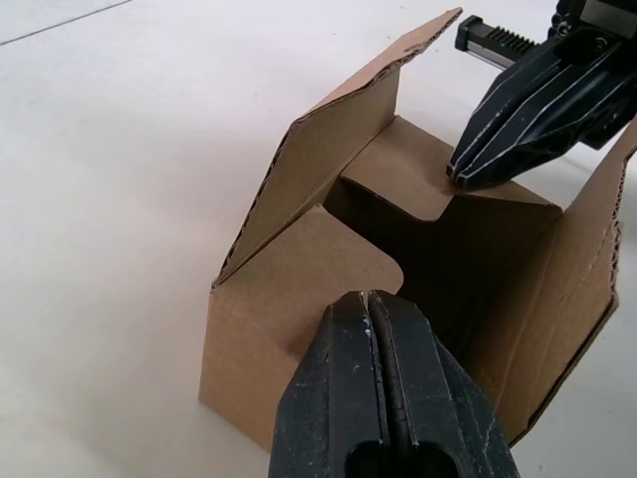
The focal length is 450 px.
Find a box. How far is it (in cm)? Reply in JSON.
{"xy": [359, 210], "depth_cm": 16.1}
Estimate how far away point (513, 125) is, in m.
0.132
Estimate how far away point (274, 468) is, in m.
0.057
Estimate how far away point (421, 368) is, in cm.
6.5
